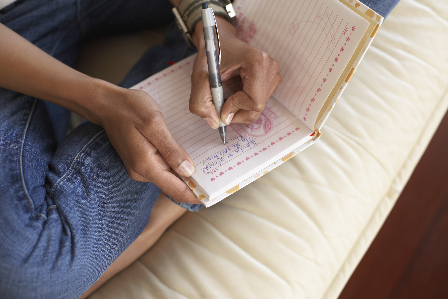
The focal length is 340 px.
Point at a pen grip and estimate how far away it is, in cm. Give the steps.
Location: (218, 101)
Opposite edges: (216, 87), (221, 126)
Span in pixels = √((221 - 216)² + (126 - 87)²) = 39 px
True span ≈ 3.5 cm
Depth = focal length × true span / span in pixels = 340 × 3.5 / 39 = 30.5 cm
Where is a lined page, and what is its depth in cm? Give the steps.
Location: (208, 140)
Opposite edges: (131, 87), (276, 160)
Span in pixels = √((276 - 131)² + (160 - 87)²) = 162 px
True span ≈ 15.4 cm
Depth = focal length × true span / span in pixels = 340 × 15.4 / 162 = 32.3 cm
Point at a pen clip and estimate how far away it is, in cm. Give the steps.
Location: (217, 36)
Opposite edges: (212, 8), (220, 66)
Span in pixels = √((220 - 212)² + (66 - 8)²) = 59 px
True span ≈ 5.1 cm
Depth = focal length × true span / span in pixels = 340 × 5.1 / 59 = 29.4 cm
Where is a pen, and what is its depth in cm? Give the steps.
Location: (214, 64)
Opposite edges: (206, 2), (225, 143)
Span in pixels = √((225 - 206)² + (143 - 2)²) = 142 px
True span ≈ 12.3 cm
Depth = focal length × true span / span in pixels = 340 × 12.3 / 142 = 29.5 cm
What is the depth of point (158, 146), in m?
0.296
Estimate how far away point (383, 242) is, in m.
0.448
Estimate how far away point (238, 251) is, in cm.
36.7
